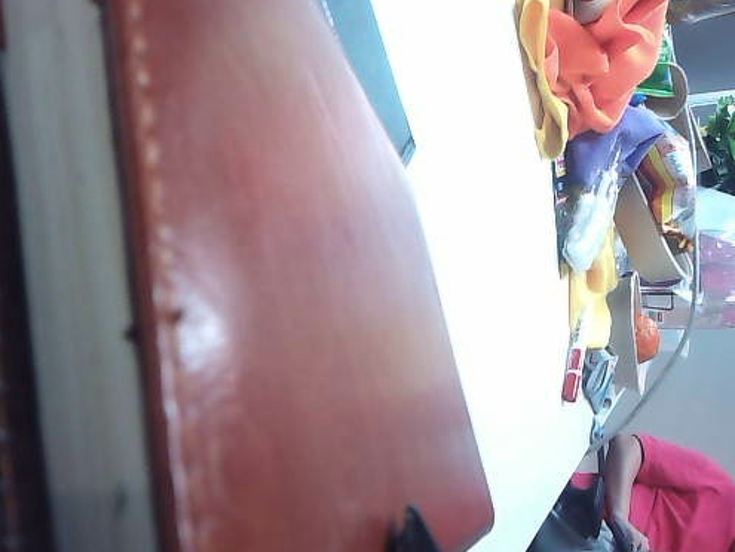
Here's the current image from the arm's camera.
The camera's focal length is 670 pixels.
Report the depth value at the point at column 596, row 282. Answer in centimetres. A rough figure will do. Maybe 80 centimetres.
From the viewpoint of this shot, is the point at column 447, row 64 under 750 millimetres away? Yes
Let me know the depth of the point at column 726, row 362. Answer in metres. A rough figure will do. 3.02 metres from the camera.
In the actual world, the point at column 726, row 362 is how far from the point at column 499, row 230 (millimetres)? I'd say 2928 millimetres.
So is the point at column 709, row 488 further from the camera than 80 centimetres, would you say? Yes
